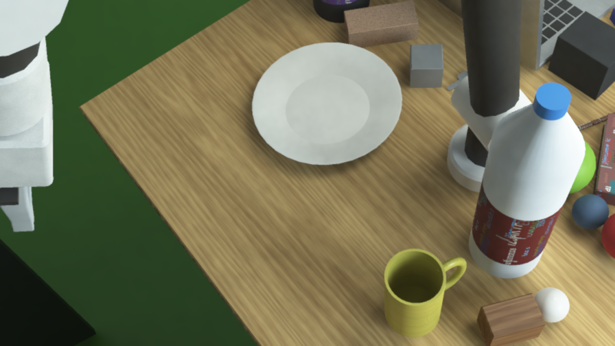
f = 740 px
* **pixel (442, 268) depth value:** 79.6 centimetres
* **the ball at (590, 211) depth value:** 88.5 centimetres
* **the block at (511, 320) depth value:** 81.8 centimetres
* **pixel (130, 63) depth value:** 208.5 centimetres
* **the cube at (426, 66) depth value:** 101.3 centimetres
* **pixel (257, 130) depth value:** 103.8 centimetres
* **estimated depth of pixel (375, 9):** 108.4 centimetres
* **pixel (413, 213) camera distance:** 95.0 centimetres
